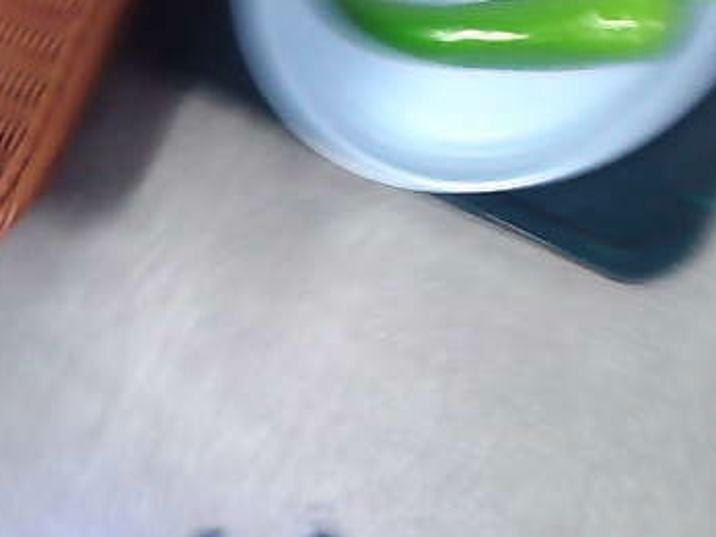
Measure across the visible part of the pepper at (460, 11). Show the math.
Actual size ≈ 13.7 cm
Endpoints: (330, 2), (683, 27)
Apparent size = √((683 − 330)² + (27 − 2)²) = 354 px
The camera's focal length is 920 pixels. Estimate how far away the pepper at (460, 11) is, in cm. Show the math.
Distance = focal length × actual size / apparent size = 920 × 13.7 / 354 = 35.6 cm
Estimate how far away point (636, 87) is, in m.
0.357
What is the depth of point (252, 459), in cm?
40.6
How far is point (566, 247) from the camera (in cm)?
36.8
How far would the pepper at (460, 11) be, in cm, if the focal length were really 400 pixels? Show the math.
Distance = focal length × actual size / apparent size = 400 × 13.7 / 354 = 15.5 cm
